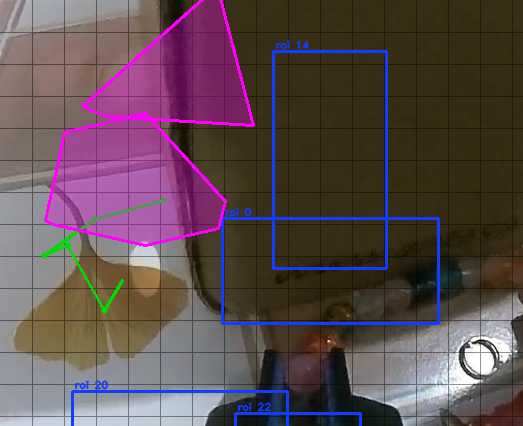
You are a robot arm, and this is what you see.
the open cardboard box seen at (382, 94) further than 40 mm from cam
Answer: yes
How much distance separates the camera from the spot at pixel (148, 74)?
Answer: 195 mm
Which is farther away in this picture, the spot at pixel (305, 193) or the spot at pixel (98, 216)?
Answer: the spot at pixel (98, 216)
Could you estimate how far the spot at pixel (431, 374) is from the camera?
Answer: 127 mm
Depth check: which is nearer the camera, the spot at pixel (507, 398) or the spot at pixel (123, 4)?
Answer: the spot at pixel (507, 398)
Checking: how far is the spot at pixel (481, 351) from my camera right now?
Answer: 132 mm
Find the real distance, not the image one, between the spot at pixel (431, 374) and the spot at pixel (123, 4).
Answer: 215 mm
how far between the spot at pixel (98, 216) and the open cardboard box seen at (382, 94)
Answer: 108 mm
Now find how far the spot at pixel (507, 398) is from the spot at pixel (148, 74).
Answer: 176 mm
